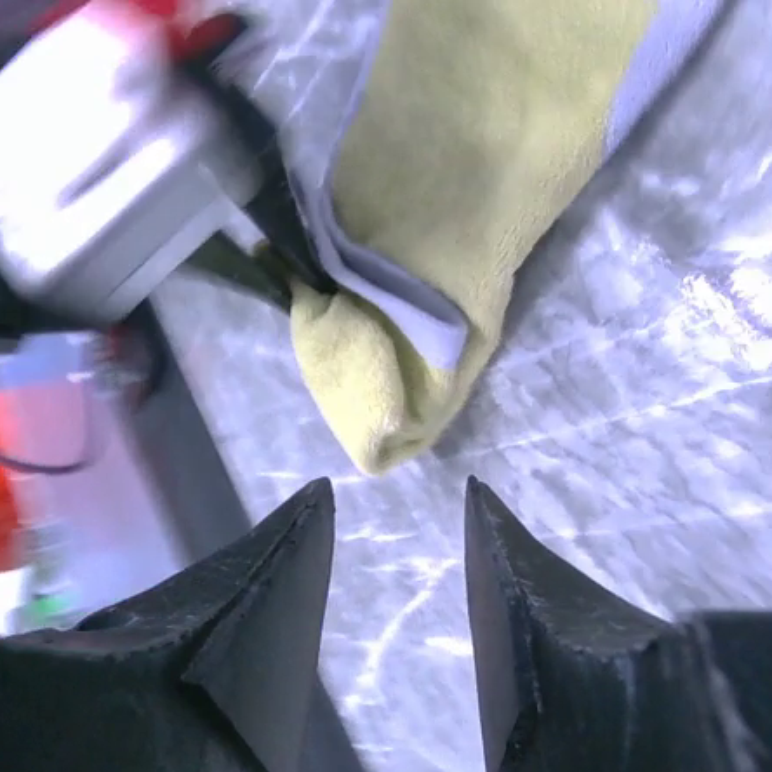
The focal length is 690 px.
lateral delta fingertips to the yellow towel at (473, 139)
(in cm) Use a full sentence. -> Laterally, the yellow towel at (473, 139) lies away from the gripper tips by 2.2 centimetres right.
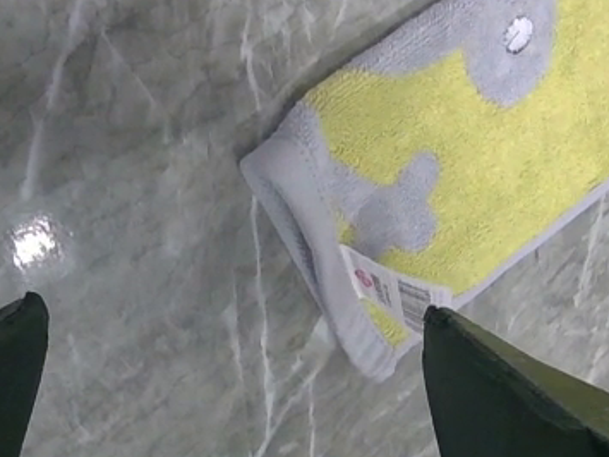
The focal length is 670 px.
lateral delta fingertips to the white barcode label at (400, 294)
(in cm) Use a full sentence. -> Laterally, the white barcode label at (400, 294) lies away from the gripper tips by 6.1 centimetres right.
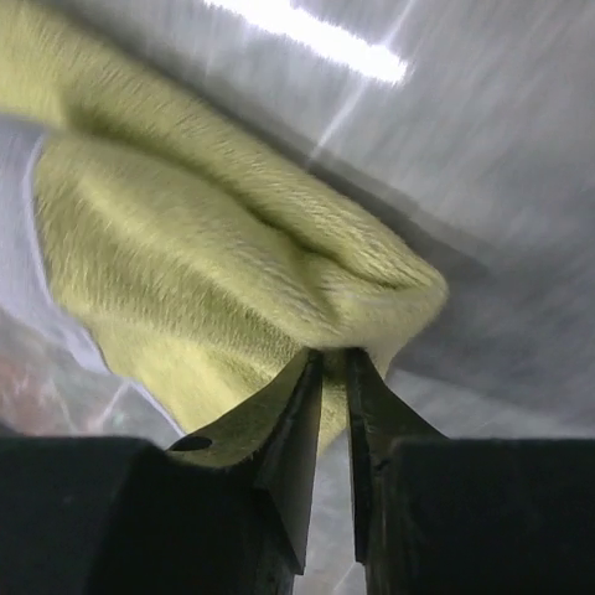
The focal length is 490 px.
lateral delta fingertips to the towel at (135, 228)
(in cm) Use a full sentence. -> Laterally, the towel at (135, 228) lies away from the gripper tips by 5.6 centimetres left.
